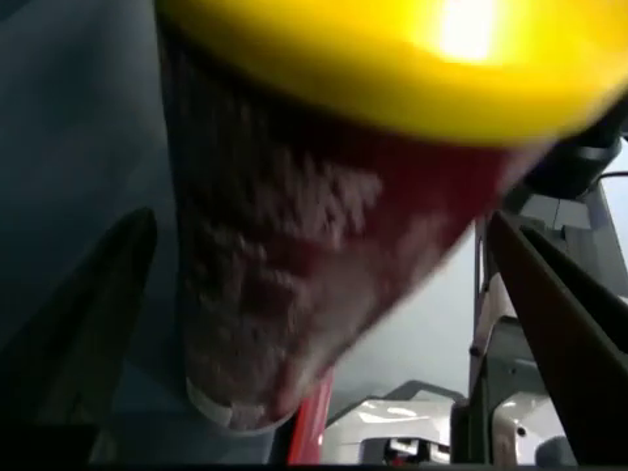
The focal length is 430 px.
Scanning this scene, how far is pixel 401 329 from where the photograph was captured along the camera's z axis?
1.352m

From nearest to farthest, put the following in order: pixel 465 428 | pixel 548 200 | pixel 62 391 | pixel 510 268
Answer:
pixel 62 391 → pixel 510 268 → pixel 465 428 → pixel 548 200

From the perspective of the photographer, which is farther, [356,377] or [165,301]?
[356,377]

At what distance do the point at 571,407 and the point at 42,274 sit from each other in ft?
0.774

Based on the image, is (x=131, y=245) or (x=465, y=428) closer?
(x=131, y=245)

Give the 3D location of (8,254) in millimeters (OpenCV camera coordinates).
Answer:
(-164, 10, 220)

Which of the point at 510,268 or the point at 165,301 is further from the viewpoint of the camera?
the point at 165,301

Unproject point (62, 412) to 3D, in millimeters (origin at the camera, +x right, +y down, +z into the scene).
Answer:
(-43, 30, 70)

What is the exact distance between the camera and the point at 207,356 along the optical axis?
5.50 inches

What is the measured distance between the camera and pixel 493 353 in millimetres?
410

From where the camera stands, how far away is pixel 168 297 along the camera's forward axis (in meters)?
0.228

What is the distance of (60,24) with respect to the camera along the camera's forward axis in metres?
0.340

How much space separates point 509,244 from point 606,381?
0.148 ft

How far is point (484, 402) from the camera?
1.293 ft

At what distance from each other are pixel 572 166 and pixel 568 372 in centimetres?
45.2

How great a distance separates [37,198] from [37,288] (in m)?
0.060

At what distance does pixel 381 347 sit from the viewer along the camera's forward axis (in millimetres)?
1296

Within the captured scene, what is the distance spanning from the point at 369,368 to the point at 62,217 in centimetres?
112.3

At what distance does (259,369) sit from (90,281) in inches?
2.49

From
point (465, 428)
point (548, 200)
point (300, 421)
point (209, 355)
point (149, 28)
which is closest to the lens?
point (209, 355)

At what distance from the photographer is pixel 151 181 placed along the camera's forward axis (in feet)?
0.881

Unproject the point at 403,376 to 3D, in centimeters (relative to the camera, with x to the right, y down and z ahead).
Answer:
(25.9, 41.1, 125.5)

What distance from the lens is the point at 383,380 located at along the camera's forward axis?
48.58 inches
